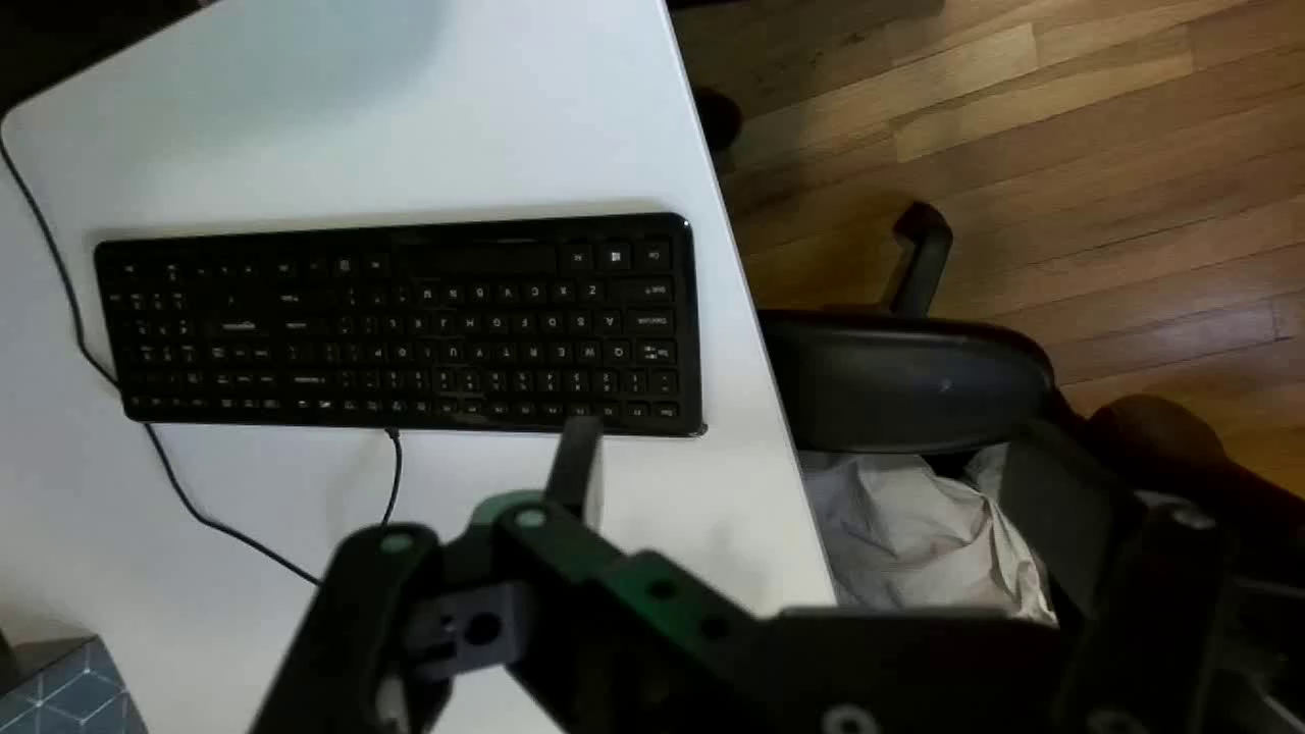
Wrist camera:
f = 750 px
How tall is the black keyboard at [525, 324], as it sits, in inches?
0.9 inches

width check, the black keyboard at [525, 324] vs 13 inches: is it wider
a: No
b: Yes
a

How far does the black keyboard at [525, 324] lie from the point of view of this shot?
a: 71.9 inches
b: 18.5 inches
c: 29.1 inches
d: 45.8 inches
b

